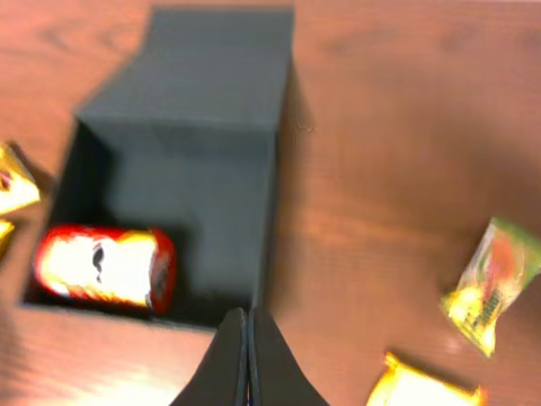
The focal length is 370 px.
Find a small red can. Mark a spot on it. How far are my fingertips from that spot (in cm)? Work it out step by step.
Where the fingertips would meet: pixel (241, 335), depth ~ 9.5 cm
Small red can: pixel (108, 265), depth ~ 30.5 cm
Ahead = object depth - fingertip depth = 30.5 - 9.5 = 21.0 cm
Right of the fingertips ~ -11.1 cm
Down from the fingertips ~ 1.9 cm
Straight-line distance = sqrt(ahead**2 + right**2 + down**2) = sqrt(21.0**2 + (-11.1)**2 + 1.9**2) = 23.8 cm
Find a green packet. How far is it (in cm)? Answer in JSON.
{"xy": [512, 257], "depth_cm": 32.5}
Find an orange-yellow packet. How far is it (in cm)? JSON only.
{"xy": [11, 192], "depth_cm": 38.7}
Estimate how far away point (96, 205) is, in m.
0.401
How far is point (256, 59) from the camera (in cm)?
43.8
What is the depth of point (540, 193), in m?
0.360
